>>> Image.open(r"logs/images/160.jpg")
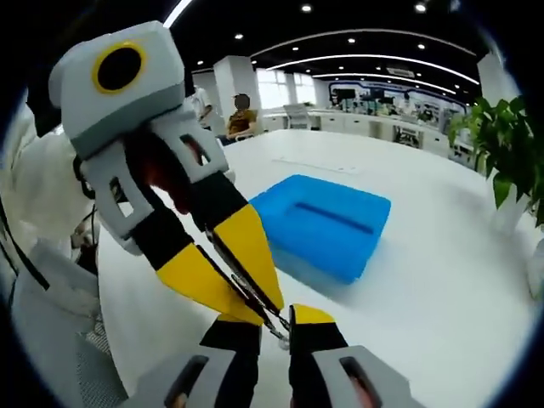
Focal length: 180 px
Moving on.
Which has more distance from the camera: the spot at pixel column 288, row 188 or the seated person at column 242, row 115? seated person at column 242, row 115
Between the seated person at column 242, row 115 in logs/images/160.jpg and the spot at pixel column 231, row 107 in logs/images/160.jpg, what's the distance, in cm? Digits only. 225.8
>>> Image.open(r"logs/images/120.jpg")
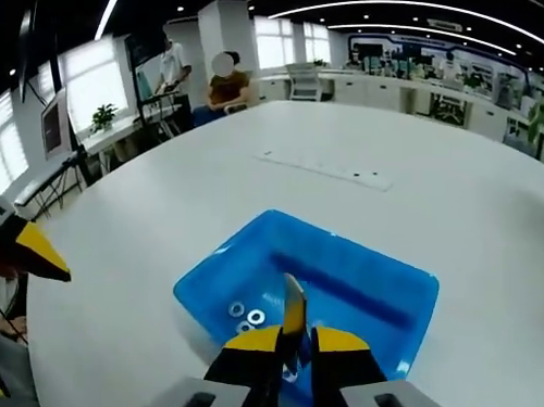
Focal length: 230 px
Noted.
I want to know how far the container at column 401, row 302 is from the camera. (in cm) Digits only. 15.2
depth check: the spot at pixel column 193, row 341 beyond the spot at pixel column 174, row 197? No
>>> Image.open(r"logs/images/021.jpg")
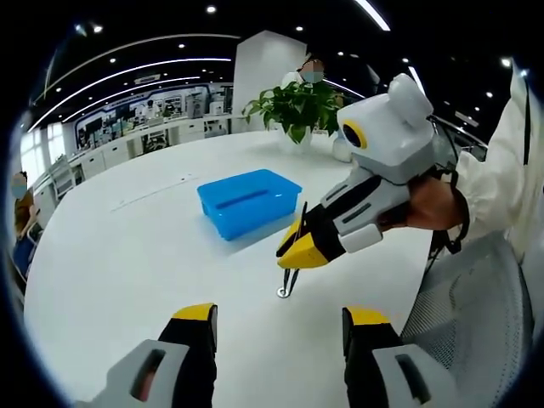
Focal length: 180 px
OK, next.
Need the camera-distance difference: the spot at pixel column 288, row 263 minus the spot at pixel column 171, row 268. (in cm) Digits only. -5.9
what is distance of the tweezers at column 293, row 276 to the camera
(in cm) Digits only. 19.1
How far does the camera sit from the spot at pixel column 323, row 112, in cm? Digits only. 54.9
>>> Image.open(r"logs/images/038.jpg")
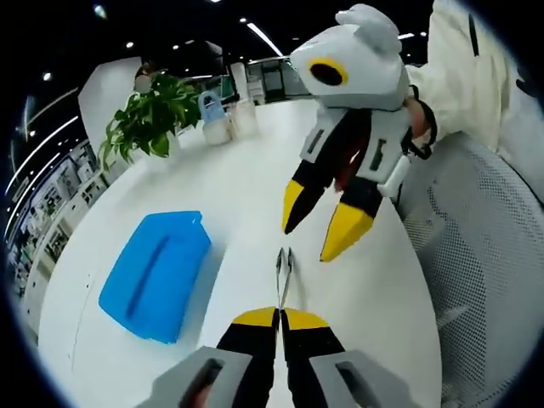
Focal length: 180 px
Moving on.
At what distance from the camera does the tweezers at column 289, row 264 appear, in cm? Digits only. 20.1
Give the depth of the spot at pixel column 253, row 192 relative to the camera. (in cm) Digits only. 31.5
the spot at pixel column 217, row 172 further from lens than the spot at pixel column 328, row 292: Yes
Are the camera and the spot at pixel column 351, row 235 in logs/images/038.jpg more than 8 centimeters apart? Yes
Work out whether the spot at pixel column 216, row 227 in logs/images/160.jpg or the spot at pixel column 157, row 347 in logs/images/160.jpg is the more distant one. spot at pixel column 157, row 347 in logs/images/160.jpg
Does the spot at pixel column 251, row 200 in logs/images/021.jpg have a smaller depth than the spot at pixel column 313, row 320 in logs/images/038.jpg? No
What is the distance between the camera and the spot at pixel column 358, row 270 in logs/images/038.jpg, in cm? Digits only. 18.1
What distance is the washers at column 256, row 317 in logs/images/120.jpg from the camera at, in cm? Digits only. 18.5
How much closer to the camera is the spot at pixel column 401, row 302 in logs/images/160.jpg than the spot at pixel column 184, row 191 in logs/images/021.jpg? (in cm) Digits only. 26.2
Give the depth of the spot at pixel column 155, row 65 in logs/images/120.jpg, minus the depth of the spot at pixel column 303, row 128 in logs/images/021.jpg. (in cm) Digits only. 152.3
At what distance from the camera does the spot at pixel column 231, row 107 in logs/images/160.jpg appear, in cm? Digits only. 376.9
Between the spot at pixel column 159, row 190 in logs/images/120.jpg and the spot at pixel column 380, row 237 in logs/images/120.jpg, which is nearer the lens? spot at pixel column 380, row 237 in logs/images/120.jpg
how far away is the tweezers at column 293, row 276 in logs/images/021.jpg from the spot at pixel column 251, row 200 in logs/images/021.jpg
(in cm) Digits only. 22.8
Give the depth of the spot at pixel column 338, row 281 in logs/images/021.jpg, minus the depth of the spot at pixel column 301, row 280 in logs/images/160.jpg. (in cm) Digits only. 4.2
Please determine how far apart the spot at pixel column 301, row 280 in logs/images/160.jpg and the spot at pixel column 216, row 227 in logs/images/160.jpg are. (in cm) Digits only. 14.8
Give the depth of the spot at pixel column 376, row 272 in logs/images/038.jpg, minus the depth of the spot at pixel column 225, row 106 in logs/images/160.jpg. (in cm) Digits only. -365.2
